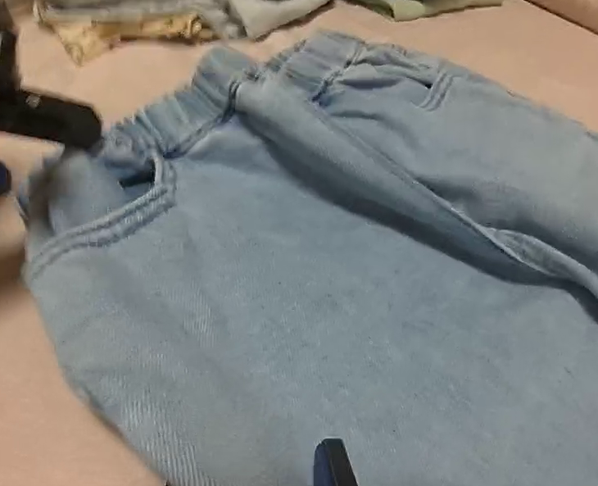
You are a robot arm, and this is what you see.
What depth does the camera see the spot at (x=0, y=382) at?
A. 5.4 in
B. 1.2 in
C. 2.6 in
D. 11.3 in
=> A.
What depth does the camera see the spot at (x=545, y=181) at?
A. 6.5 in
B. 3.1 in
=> A.
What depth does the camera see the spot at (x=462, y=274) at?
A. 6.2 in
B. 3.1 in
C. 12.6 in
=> A.
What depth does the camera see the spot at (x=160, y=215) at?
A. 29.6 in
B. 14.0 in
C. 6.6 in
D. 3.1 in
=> C.
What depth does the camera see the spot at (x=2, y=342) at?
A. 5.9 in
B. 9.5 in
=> A.
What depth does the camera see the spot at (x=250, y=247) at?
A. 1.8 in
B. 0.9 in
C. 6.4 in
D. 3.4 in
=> C.
